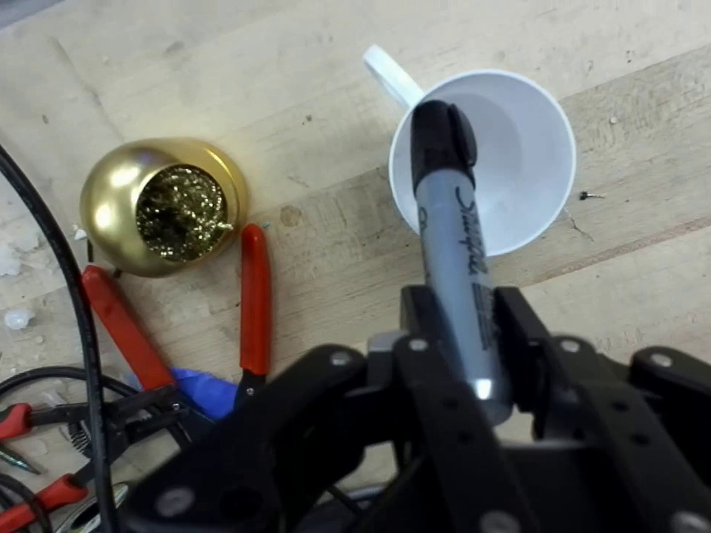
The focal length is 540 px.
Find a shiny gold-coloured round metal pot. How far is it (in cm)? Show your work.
Position in the image: (140, 160)
Edge pixels: (86, 231), (242, 175)
Size in pixels = sqrt((242 - 86)^2 + (231 - 175)^2) = 166 px
True size: about 8.1 cm
Depth = focal length * true size / size in pixels = 540 * 8.1 / 166 = 26.3 cm
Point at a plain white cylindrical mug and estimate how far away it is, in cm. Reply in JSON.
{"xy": [512, 209], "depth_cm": 23.3}
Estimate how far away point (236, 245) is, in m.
0.311
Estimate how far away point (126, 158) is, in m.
0.243
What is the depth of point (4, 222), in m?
0.312
